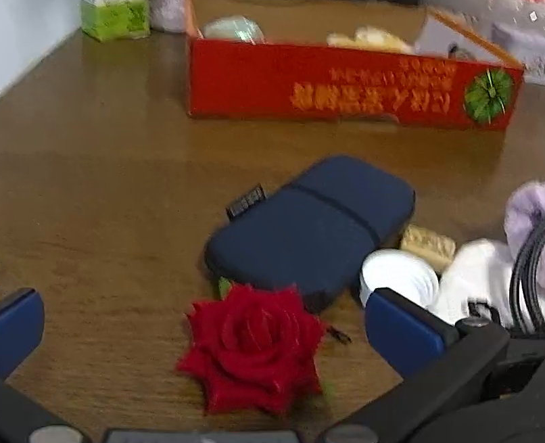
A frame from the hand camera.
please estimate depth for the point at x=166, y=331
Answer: About 22.7 centimetres
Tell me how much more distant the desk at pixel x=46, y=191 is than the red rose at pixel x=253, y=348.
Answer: About 11.7 centimetres
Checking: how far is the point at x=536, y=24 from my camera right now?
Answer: About 68.7 centimetres
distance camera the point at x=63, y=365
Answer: About 20.1 centimetres
